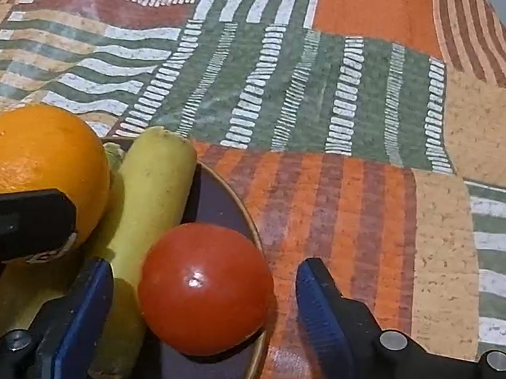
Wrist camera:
Q1. Before I do anything, I need to know how wide the tomato is.
A1. 4.6 centimeters

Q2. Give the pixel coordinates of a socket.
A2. Not in frame

